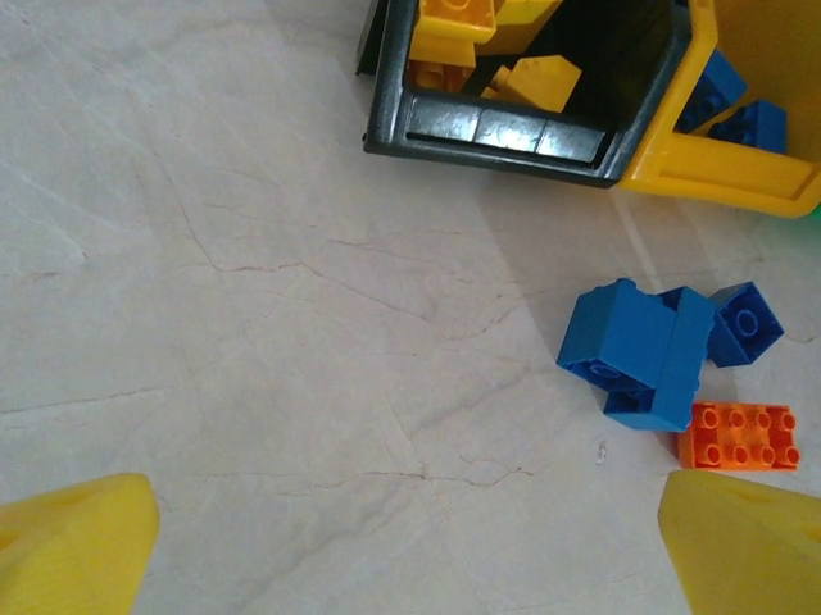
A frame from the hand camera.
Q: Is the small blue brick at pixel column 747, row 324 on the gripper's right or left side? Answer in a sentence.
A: In this image, the small blue brick at pixel column 747, row 324 sits on the gripper's right.
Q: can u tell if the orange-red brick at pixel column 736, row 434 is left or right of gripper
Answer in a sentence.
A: With respect to the fingers, the orange-red brick at pixel column 736, row 434 is located on the right.
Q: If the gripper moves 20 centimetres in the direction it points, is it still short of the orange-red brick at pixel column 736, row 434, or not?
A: no
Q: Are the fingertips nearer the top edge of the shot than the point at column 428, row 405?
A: No.
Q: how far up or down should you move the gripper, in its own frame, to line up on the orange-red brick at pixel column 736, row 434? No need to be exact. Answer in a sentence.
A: The up/down move of the end effector in its own frame that lines it up with the orange-red brick at pixel column 736, row 434 is 9 centimetres down.
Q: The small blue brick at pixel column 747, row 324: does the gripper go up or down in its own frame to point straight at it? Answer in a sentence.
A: To aim directly at the small blue brick at pixel column 747, row 324, the end effector must shift, in its own frame, down.
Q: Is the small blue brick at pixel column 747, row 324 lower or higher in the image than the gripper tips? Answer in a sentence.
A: In the image, the small blue brick at pixel column 747, row 324 appears higher than the gripper tips.
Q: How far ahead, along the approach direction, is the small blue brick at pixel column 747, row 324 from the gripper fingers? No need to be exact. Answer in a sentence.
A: The small blue brick at pixel column 747, row 324 lies ahead of the gripper tips, along the gripper axis, by 16 centimetres.
